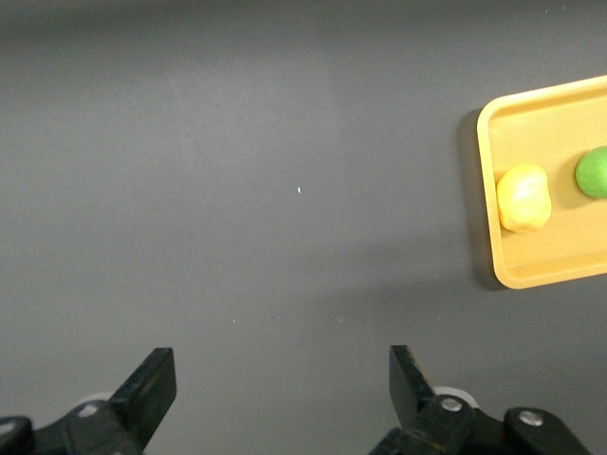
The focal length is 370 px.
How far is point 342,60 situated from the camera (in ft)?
1.633

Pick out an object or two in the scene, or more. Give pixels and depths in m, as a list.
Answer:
- apple (593, 172): 0.484 m
- potato (524, 198): 0.472 m
- tray (530, 270): 0.525 m

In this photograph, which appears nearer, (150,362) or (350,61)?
(150,362)

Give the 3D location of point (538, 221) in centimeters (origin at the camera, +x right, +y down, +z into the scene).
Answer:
(30.4, -1.4, 47.9)

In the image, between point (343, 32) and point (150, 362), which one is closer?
point (150, 362)

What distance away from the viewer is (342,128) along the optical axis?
0.511 meters

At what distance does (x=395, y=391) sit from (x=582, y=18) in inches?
23.37

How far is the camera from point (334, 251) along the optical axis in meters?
0.537

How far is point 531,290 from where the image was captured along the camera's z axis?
21.41 inches

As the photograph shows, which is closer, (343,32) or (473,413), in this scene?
(473,413)

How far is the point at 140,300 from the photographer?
550 mm

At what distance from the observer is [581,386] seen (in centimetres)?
56.6

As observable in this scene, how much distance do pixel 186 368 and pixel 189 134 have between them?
353 mm

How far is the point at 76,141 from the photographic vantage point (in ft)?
1.690

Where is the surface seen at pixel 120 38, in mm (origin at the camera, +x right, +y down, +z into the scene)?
(-252, -263, 495)

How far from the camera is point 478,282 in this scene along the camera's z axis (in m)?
0.542

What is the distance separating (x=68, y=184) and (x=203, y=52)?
0.882ft

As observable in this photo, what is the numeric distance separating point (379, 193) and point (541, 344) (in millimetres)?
342
